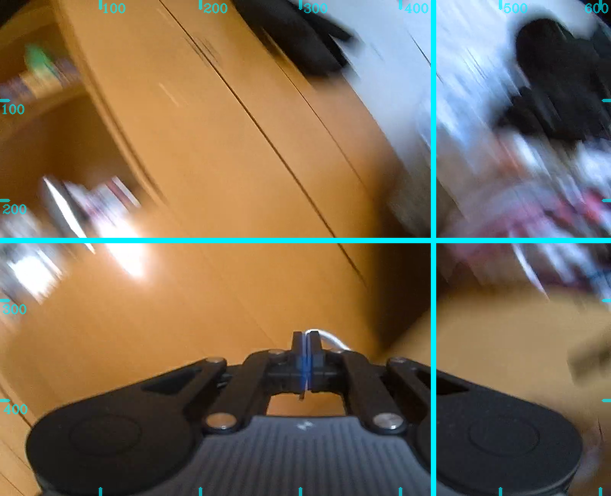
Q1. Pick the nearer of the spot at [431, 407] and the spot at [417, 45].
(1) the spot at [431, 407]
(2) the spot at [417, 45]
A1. (1)

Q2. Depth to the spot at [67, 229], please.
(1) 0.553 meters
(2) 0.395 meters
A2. (1)

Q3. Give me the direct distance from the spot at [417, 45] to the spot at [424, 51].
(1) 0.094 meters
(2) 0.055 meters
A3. (2)

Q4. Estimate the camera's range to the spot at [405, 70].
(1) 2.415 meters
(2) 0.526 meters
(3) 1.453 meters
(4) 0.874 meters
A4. (3)

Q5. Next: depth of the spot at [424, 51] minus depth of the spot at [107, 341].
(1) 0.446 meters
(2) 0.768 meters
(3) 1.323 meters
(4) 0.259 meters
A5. (2)

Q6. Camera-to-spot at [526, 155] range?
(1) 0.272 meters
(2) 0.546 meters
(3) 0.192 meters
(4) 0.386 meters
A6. (4)

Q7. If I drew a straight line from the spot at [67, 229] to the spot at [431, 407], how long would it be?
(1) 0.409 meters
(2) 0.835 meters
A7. (2)

